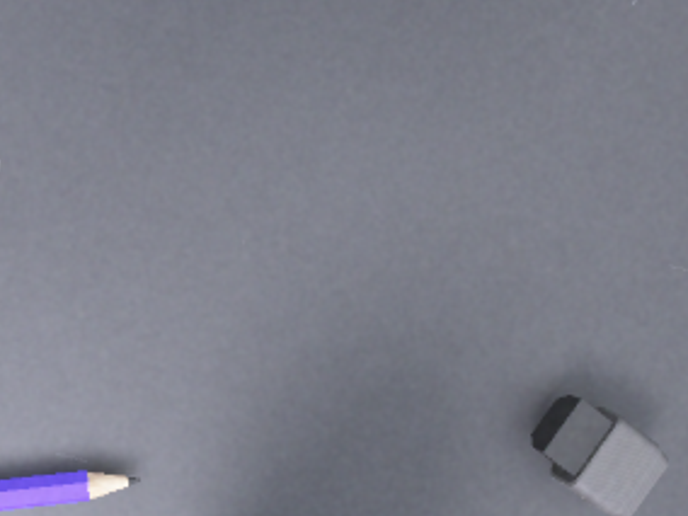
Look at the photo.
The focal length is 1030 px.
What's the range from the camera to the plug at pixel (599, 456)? Around 11.9 inches.
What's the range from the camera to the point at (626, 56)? Around 12.3 inches.
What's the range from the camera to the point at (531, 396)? Around 12.3 inches.
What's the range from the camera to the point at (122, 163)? Around 10.7 inches.
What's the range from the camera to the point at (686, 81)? Around 12.5 inches.
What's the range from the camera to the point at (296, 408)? Around 11.5 inches.
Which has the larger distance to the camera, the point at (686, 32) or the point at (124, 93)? The point at (686, 32).
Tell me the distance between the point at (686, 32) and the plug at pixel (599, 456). Around 4.9 inches.
